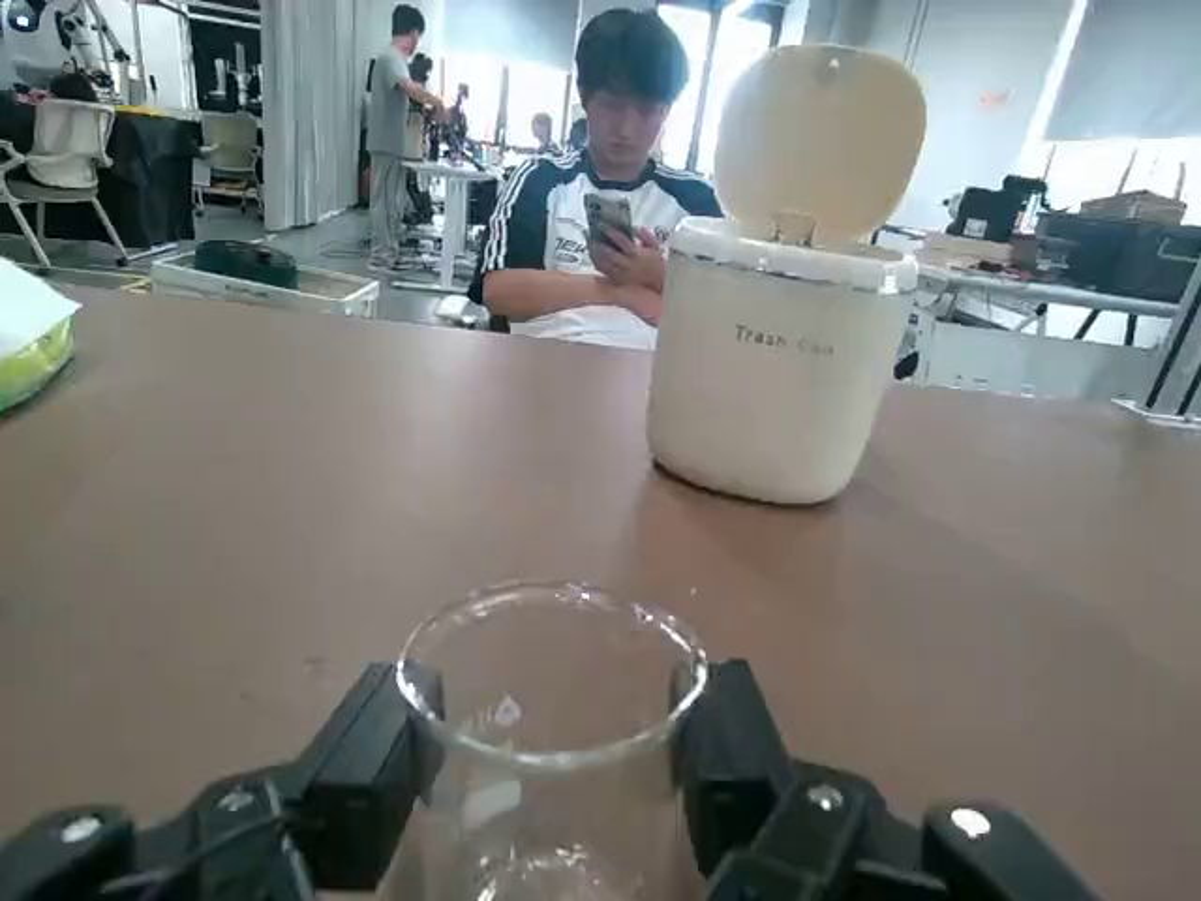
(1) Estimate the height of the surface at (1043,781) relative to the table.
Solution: About 0 millimetres.
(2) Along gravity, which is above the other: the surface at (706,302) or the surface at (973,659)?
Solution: The surface at (706,302).
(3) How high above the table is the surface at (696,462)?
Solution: About 16 millimetres.
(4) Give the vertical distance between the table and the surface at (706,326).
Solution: About 91 millimetres.
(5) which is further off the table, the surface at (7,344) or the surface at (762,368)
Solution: The surface at (762,368).
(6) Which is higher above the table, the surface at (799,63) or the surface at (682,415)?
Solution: The surface at (799,63).
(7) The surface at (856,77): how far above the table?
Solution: About 219 millimetres.
